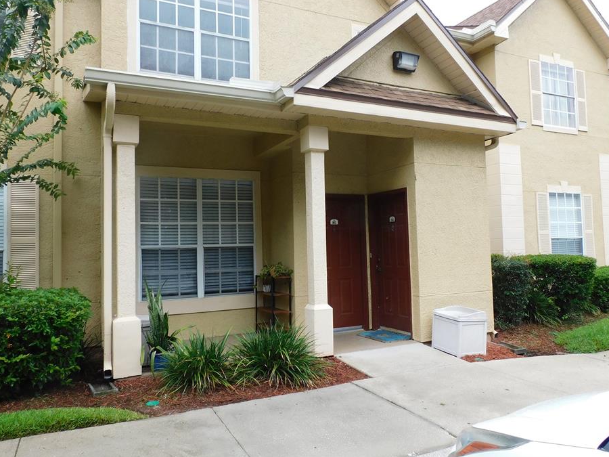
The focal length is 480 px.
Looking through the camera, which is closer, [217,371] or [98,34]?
[217,371]

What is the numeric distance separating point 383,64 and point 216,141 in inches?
126

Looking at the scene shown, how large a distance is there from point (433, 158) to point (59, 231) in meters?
5.84

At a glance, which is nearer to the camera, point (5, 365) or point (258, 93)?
point (5, 365)

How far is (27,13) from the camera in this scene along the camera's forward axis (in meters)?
6.17

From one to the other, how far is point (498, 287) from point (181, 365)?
20.3 feet

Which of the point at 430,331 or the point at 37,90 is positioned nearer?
the point at 37,90

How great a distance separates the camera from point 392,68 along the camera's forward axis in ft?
25.3

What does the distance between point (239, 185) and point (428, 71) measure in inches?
152

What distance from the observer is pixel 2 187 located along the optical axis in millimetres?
6724

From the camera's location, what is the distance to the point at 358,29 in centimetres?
930

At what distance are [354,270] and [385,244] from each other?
2.63 feet

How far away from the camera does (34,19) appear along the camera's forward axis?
268 inches

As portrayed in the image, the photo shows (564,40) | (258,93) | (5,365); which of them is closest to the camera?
(5,365)

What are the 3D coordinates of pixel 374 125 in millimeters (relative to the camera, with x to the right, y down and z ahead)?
(1100, -1613, 7533)

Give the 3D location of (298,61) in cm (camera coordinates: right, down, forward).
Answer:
(-11, -302, 874)

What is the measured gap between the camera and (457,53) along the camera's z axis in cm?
773

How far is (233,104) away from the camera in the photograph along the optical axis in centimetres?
650

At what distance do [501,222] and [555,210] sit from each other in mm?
2015

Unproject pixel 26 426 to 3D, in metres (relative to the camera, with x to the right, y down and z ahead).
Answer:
(-2.55, 1.82, 4.56)

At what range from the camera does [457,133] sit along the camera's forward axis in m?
8.12

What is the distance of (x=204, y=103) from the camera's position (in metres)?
6.44

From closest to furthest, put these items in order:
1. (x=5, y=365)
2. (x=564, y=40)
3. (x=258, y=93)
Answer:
(x=5, y=365) < (x=258, y=93) < (x=564, y=40)
